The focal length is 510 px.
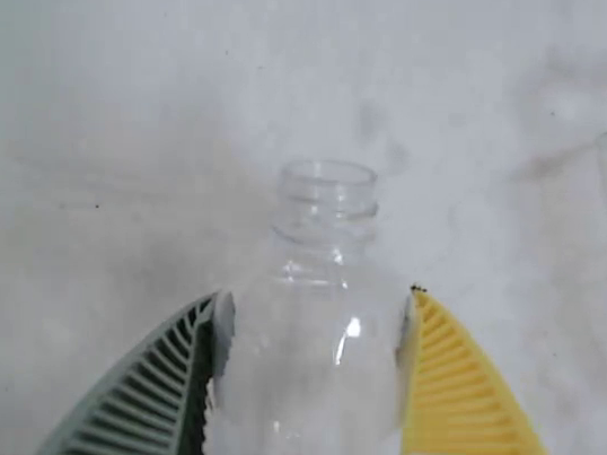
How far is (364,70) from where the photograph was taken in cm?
16.5

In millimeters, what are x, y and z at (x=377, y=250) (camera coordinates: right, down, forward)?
(23, 7, 157)

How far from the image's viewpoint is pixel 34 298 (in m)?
0.166

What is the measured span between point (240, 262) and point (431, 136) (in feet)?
0.239

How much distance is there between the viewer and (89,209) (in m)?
0.167

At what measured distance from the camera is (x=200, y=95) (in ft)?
0.546

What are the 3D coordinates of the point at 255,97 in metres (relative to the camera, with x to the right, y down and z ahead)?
(-0.016, -0.042, 0.166)

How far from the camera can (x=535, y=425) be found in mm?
158

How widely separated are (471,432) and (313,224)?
79 millimetres

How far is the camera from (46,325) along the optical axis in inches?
6.53

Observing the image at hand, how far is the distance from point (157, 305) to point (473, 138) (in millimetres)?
114

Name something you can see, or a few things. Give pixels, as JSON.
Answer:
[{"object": "clear plastic bottle", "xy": [314, 352]}]

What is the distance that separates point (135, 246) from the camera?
166 mm

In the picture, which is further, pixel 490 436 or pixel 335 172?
pixel 335 172

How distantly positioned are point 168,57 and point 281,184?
0.187 feet

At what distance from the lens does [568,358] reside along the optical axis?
158mm

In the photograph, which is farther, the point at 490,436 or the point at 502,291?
the point at 502,291
